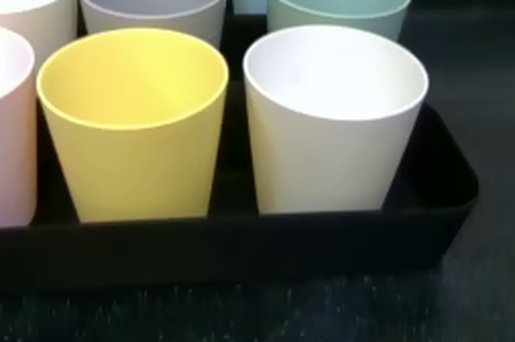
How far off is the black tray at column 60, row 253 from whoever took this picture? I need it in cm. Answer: Roughly 25.9 centimeters.
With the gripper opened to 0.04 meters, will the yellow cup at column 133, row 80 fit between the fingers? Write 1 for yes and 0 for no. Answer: 0
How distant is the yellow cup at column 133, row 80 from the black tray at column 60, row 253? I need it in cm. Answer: Around 8.2 centimeters.
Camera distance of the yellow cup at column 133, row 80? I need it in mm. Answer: I'd say 296 millimeters.
